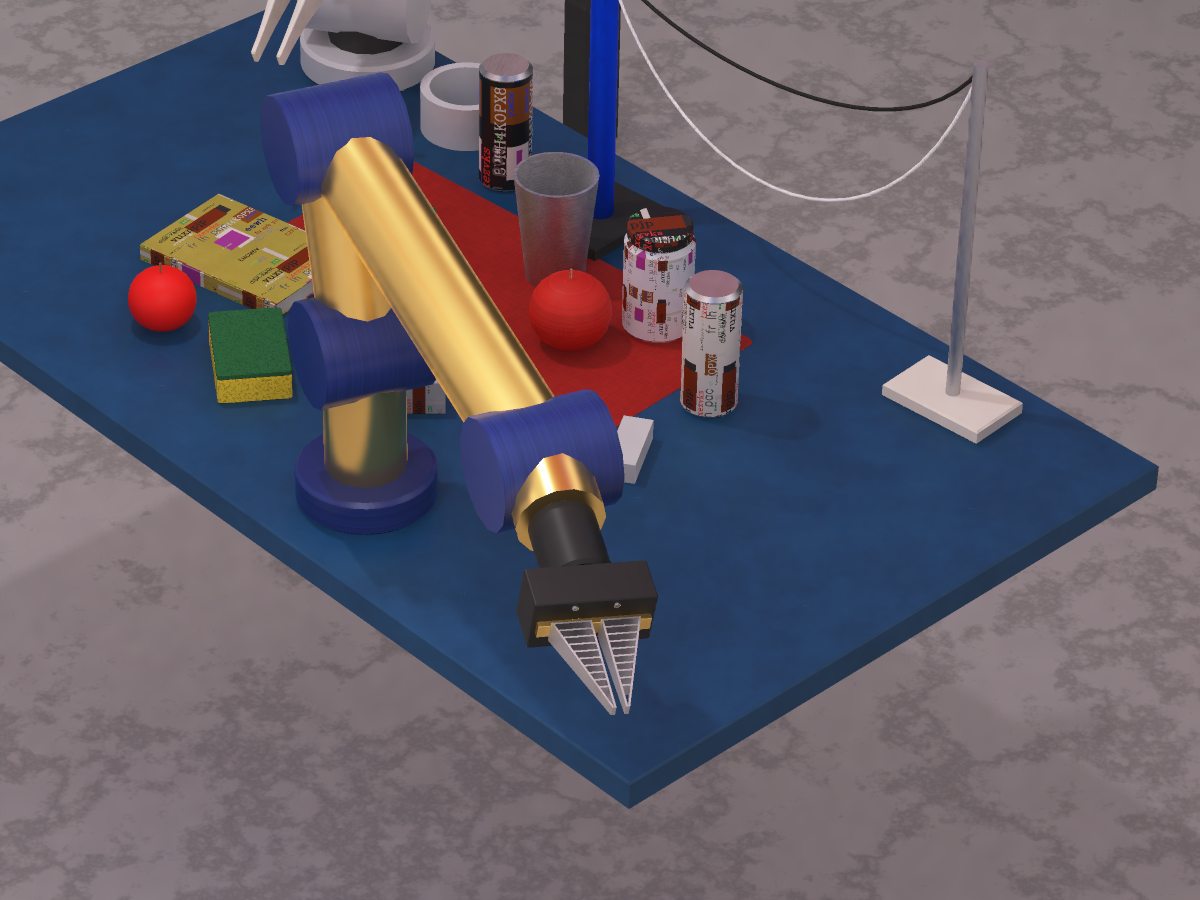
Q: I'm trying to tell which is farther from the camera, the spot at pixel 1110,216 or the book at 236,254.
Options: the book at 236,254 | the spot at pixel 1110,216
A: the spot at pixel 1110,216
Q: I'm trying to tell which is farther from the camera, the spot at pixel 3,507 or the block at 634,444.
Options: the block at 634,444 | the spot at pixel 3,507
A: the spot at pixel 3,507
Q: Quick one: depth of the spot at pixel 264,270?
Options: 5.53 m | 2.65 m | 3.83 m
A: 3.83 m
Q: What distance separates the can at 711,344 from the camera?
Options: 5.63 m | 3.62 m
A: 3.62 m
